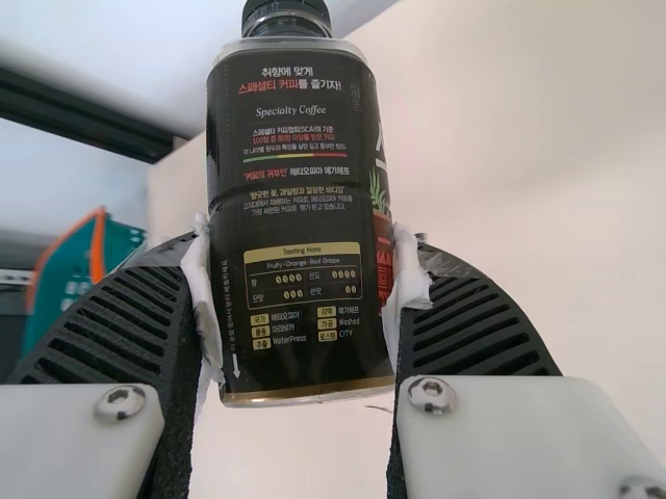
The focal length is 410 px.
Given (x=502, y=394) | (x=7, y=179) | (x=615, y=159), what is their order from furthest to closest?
(x=7, y=179) → (x=615, y=159) → (x=502, y=394)

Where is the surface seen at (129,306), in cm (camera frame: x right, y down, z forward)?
(-4.4, 1.2, 8.8)

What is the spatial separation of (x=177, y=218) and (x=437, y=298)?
47.0cm

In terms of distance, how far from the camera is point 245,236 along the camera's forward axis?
0.10 metres

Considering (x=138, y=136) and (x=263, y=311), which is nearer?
(x=263, y=311)

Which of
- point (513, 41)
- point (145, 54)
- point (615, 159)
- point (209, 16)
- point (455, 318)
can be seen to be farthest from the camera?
point (145, 54)

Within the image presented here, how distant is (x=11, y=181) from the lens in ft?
2.36

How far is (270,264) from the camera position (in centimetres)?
10.3

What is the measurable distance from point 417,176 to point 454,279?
216mm

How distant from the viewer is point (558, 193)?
241 millimetres

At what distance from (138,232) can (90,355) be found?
1.838ft

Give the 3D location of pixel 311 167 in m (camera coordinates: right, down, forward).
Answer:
(-0.006, -0.021, 0.107)

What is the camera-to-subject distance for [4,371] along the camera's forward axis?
944 mm

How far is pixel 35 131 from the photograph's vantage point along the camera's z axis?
56.2 cm

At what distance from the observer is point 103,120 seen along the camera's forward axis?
502mm

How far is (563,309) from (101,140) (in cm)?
54.4

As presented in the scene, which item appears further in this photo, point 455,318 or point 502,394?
point 455,318

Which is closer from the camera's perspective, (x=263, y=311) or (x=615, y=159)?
(x=263, y=311)

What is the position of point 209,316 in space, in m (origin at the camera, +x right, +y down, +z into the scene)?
(-0.029, 0.016, 0.097)

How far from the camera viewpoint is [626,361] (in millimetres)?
211

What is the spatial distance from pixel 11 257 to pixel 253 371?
136.4cm

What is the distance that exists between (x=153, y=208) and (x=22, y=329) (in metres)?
0.73

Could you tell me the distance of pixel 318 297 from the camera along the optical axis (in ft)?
0.33
